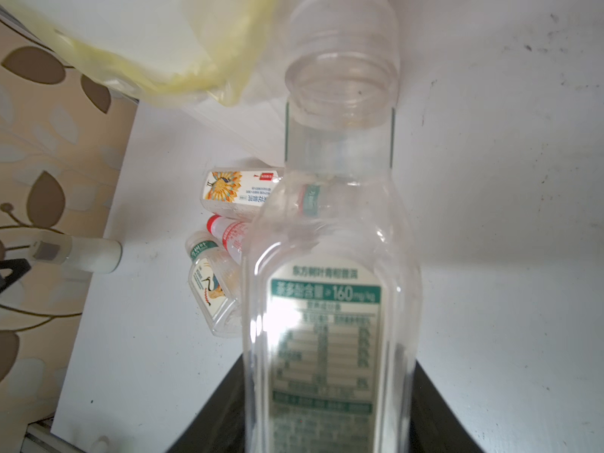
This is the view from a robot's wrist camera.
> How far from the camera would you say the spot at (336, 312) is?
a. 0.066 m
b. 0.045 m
a
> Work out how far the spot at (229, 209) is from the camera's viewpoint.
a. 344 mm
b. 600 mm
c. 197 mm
a
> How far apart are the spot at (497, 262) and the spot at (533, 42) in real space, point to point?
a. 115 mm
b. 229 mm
b
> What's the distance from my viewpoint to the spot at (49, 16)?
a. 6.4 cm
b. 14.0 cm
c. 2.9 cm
b
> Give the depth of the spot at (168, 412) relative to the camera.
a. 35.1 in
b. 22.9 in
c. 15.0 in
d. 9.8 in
c
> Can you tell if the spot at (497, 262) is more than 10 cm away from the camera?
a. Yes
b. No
a
